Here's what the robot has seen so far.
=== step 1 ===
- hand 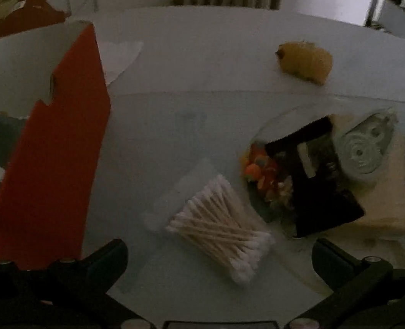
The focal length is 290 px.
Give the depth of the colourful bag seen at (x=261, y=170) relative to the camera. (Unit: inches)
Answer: 9.5 inches
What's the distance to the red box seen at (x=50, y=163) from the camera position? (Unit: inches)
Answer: 6.6 inches
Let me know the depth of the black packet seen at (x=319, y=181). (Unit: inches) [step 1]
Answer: 7.5 inches
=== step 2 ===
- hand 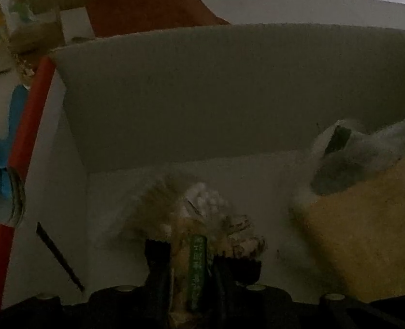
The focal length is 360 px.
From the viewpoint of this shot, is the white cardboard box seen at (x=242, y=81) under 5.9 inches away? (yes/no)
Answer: no
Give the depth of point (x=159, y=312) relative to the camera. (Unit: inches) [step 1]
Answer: 6.9 inches
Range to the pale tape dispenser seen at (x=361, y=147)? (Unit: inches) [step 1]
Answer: 8.1 inches
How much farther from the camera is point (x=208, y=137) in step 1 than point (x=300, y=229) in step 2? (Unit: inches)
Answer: 2.3 inches
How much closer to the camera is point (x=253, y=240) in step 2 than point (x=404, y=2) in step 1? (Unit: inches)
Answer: 69.4 inches
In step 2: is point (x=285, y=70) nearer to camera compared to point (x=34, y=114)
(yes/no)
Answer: no
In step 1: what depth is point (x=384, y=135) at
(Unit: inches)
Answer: 8.2 inches
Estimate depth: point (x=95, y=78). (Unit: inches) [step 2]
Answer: 8.2 inches
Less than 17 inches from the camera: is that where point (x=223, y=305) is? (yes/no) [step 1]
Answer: yes
